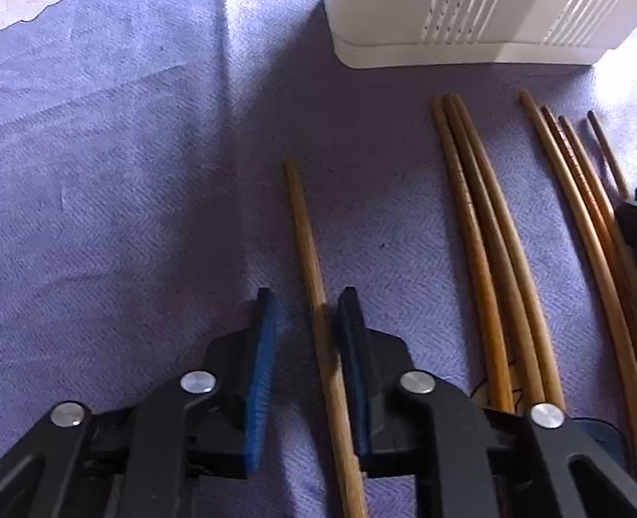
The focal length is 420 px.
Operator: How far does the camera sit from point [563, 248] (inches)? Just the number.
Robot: 5.5
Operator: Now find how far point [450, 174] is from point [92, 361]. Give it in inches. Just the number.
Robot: 5.6
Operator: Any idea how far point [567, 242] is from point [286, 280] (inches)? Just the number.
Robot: 4.1
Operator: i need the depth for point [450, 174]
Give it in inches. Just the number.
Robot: 5.7
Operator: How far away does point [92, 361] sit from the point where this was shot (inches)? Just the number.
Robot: 5.1
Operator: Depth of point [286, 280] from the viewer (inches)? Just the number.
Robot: 5.4
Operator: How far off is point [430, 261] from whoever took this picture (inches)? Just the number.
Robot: 5.5
